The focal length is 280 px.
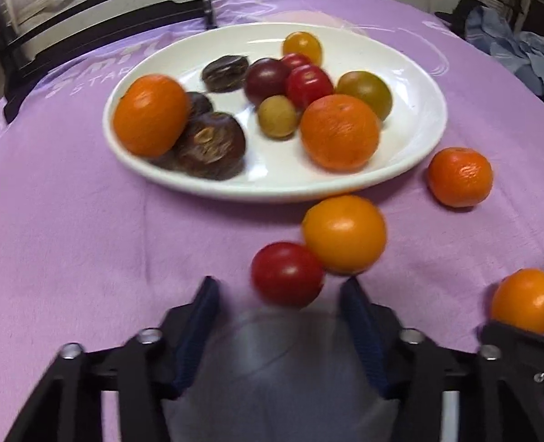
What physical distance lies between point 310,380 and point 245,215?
8.8 cm

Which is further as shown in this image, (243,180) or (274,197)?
(243,180)

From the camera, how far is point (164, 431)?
47mm

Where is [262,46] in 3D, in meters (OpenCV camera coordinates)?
(-0.011, -0.184, 0.252)

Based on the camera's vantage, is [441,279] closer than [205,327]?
No

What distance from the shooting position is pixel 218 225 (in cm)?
14.3

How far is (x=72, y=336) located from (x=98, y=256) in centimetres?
4.8

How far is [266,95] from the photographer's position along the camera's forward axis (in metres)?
0.171

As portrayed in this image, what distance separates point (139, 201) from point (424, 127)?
0.606 feet

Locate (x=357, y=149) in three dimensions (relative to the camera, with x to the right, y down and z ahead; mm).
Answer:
(43, -36, 134)

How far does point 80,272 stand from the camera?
0.420 ft

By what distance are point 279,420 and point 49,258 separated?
15.8 cm

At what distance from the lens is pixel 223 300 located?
0.122 m

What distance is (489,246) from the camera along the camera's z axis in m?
0.130

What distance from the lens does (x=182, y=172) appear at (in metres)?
0.144

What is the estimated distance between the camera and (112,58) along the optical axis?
29.4 centimetres

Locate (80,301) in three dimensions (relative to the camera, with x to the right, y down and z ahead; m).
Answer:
(-0.102, 0.044, 0.119)

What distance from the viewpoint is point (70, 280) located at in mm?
125

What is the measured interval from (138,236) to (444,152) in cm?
18.2

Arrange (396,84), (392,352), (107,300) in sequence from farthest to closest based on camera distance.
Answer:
(396,84), (107,300), (392,352)

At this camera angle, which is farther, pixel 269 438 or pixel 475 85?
pixel 475 85

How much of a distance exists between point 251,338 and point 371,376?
2.18 inches

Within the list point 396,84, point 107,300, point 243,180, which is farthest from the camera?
point 396,84
